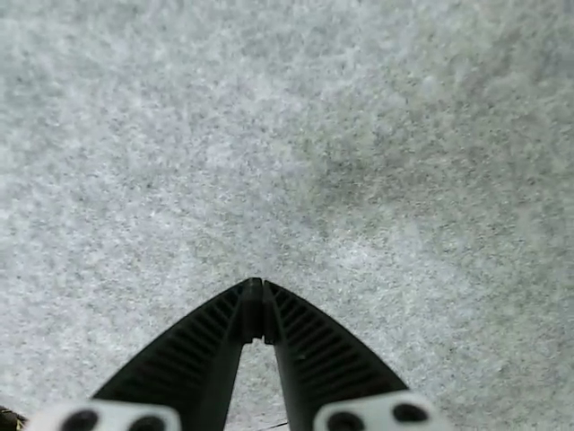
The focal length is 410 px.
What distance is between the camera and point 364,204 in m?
0.156

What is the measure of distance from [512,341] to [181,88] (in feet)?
0.633

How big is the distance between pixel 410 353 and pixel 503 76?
13.3 cm

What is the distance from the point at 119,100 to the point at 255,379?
14.2 centimetres

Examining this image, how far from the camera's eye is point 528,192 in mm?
155

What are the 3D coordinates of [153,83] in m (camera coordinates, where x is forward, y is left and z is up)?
(0.129, 0.039, 0.041)

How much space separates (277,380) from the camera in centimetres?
20.0

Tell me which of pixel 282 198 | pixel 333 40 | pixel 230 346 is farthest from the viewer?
pixel 282 198

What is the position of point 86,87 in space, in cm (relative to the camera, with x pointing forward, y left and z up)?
(13.0, 6.0, 3.9)

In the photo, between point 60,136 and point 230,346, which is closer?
point 230,346

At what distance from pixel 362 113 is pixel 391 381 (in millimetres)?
86

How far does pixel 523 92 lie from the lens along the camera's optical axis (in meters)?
0.134

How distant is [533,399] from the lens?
230 mm

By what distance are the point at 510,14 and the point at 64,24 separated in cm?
13.2

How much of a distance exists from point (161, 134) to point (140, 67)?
0.072 feet

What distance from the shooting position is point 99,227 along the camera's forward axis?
158 millimetres

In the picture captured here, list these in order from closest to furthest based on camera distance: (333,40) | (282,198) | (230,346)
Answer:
1. (230,346)
2. (333,40)
3. (282,198)

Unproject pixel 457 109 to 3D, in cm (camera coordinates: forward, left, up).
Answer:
(13.7, -6.0, 3.4)

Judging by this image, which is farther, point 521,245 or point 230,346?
point 521,245

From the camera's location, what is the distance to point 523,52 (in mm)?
127

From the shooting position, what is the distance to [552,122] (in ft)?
0.459

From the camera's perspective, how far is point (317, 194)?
15.3 cm

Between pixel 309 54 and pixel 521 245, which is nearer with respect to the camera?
pixel 309 54
